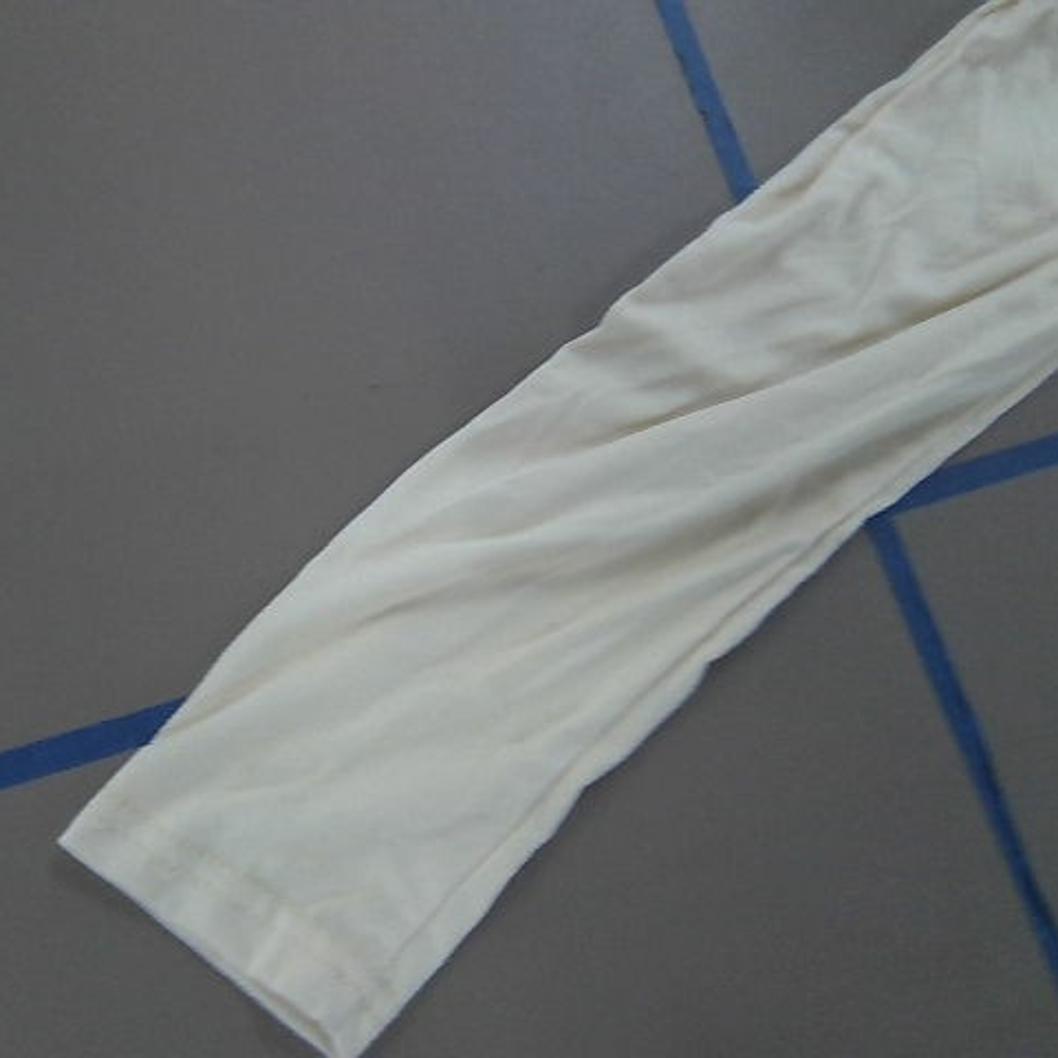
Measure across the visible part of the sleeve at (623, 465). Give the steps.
Physical size ≈ 10.2 cm
Endpoints: (533, 374), (766, 611)
Apparent size = √((766 − 533)² + (611 − 374)²) = 332 px
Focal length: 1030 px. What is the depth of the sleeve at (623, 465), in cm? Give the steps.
Distance from the camera = focal length × physical size / apparent size = 1030 × 10.2 / 332 = 31.6 cm
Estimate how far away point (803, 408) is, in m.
0.321
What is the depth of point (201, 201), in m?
0.321
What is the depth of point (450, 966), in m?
0.285
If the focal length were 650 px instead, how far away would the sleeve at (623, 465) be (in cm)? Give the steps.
Distance from the camera = focal length × physical size / apparent size = 650 × 10.2 / 332 = 20.0 cm
